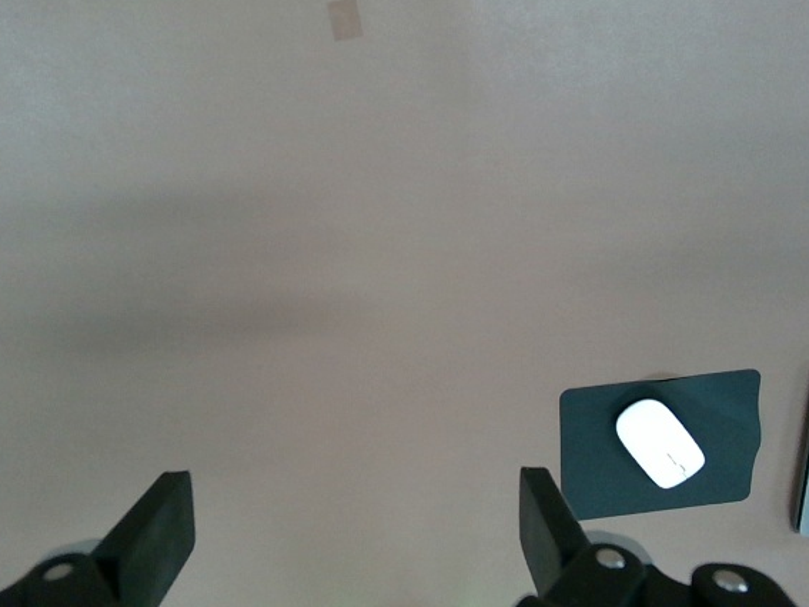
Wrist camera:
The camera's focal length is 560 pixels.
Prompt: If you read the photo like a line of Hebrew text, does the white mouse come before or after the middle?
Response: before

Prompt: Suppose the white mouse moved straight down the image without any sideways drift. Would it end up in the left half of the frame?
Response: no

